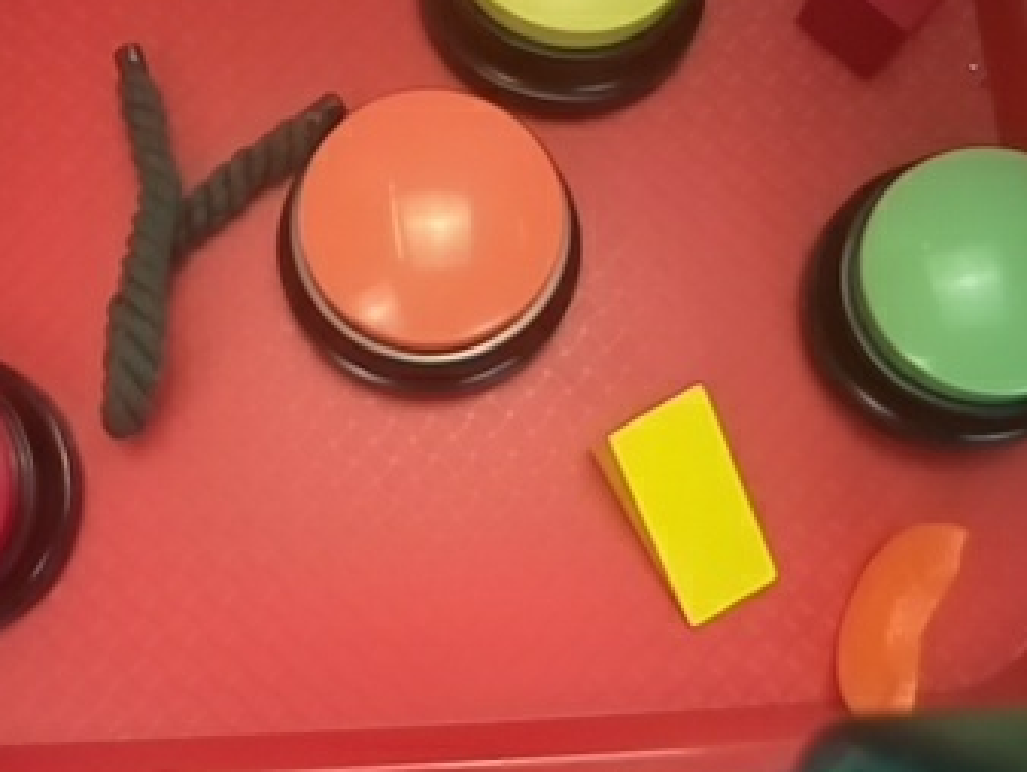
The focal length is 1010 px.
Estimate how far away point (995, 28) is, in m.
0.302
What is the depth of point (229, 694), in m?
0.282
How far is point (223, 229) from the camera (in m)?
0.292
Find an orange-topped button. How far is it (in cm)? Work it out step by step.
Pixel: (429, 220)
Endpoints: (288, 229), (576, 242)
Size in pixels = √((576 - 288)² + (242 - 229)²) = 288 px
Physical size ≈ 7.5 cm
Distance from the camera = focal length · physical size / size in pixels = 1010 · 7.5 / 288 = 26.3 cm
